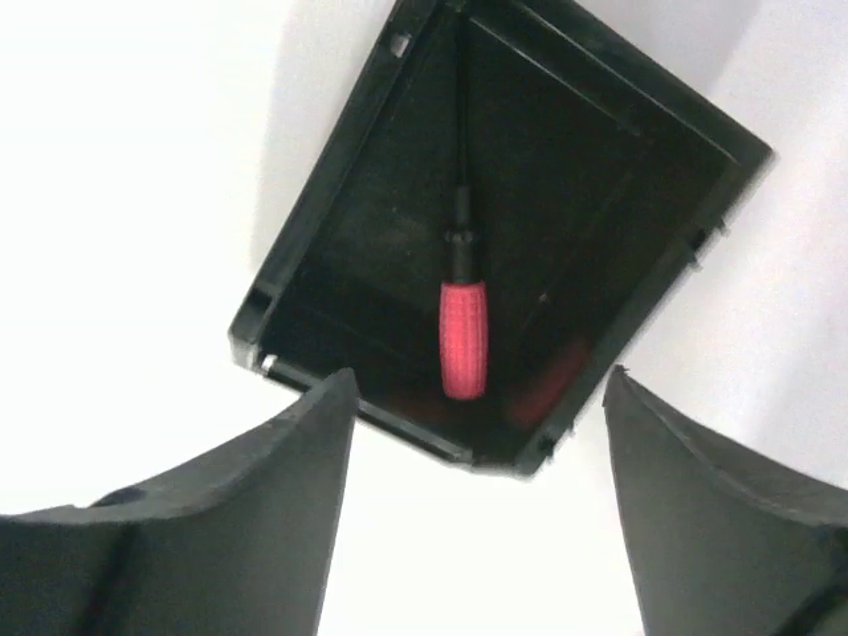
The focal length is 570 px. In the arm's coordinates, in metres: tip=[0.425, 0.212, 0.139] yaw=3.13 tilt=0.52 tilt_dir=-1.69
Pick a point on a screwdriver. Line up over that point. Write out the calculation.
Screwdriver: at (463, 338)
Going straight down, the gripper lands at: (468, 268)
Error right in the picture: about -0.003 m
Error up in the picture: about -0.030 m
Picture right, in the arm's axes = (cos(yaw), sin(yaw)) = (cos(3.13), sin(3.13)) = (-1.000, 0.012)
Picture up, in the arm's axes = (-sin(yaw), cos(yaw)) = (-0.012, -1.000)
Move = error right * picture right + error up * picture up = -0.003 * (-1.000, 0.012) + (-0.030) * (-0.012, -1.000) = (0.003, 0.030) m
Target = tip + move = (0.425, 0.212) + (0.003, 0.030) = (0.428, 0.242) m
Length of the move = sqrt(0.003^2 + 0.030^2) = 0.030 m
Already lined up (within 0.02 m)? 0.030 >= 0.02, so no
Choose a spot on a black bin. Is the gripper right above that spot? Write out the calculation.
Black bin: at (305, 225)
Going straight down, the gripper lands at: (468, 268)
Error right in the picture: about -0.054 m
Error up in the picture: about 0.030 m
Picture right, in the arm's axes = (cos(yaw), sin(yaw)) = (cos(3.13), sin(3.13)) = (-1.000, 0.012)
Picture up, in the arm's axes = (-sin(yaw), cos(yaw)) = (-0.012, -1.000)
Move = error right * picture right + error up * picture up = -0.054 * (-1.000, 0.012) + 0.030 * (-0.012, -1.000) = (0.054, -0.031) m
Target = tip + move = (0.425, 0.212) + (0.054, -0.031) = (0.479, 0.181) m
Length of the move = sqrt(0.054^2 + (-0.031)^2) = 0.062 m
Lined up (within 0.02 m)? 0.062 >= 0.02, so no
